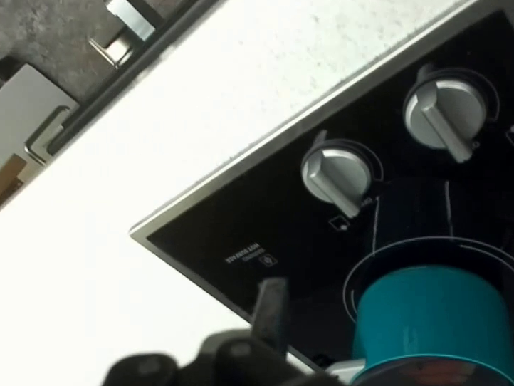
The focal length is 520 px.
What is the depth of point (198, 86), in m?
0.298
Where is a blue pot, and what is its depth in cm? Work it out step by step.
Location: (433, 322)
Endpoints: (356, 318), (512, 344)
Span in pixels = sqrt((512 - 356)^2 + (344 - 318)^2) = 158 px
True span: about 10.4 cm
Distance = focal length * true span / span in pixels = 520 * 10.4 / 158 = 34.2 cm
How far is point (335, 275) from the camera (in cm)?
39.1
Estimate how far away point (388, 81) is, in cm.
27.5
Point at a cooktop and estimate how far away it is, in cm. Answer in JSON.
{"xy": [426, 170], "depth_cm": 31.3}
